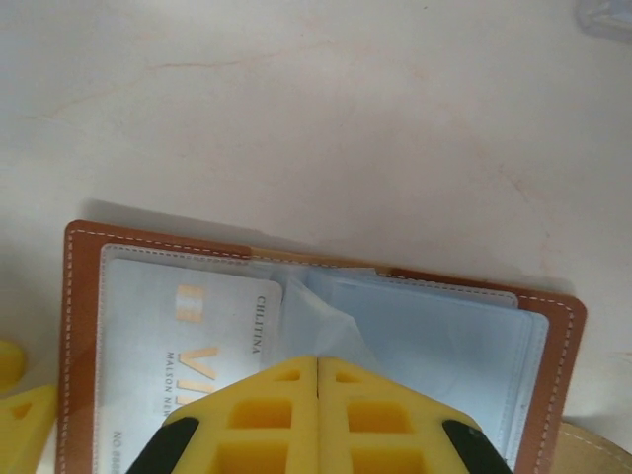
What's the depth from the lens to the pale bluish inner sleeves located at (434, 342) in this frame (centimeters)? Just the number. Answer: 11.6
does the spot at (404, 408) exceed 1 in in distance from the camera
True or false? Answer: True
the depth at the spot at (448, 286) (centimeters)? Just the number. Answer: 12.0
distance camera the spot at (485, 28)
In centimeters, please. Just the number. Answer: 11.0
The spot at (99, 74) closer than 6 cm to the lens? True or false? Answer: False
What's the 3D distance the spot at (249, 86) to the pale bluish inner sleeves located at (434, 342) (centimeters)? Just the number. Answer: 9.5
